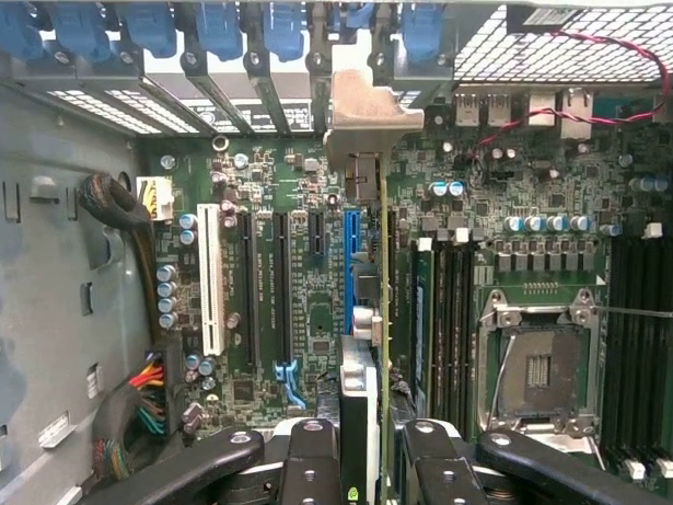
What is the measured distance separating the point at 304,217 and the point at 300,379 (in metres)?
0.098

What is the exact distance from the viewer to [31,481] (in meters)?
0.153

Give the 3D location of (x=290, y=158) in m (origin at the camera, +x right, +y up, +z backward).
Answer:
(-0.026, 0.054, -0.249)

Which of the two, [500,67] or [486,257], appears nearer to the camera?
[500,67]

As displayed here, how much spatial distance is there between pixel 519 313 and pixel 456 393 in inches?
2.43

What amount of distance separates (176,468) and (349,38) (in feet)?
0.425

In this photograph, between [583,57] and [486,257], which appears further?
[486,257]

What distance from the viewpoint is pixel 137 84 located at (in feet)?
0.482

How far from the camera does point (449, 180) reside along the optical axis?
0.830 feet

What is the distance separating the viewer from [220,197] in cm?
24.9

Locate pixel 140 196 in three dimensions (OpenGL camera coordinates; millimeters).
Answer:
(-100, 29, -221)

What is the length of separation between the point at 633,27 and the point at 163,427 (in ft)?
0.916

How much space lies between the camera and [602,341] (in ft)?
0.868

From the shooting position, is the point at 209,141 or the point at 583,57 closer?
the point at 583,57

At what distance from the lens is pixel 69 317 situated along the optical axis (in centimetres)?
18.0

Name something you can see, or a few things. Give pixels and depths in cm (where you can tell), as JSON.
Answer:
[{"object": "gpu", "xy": [381, 277]}, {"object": "motherboard", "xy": [285, 190], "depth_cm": 25.1}, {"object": "processor socket", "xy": [537, 370], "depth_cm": 26.3}]

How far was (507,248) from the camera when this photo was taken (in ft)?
0.843

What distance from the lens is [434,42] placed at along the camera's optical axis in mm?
130
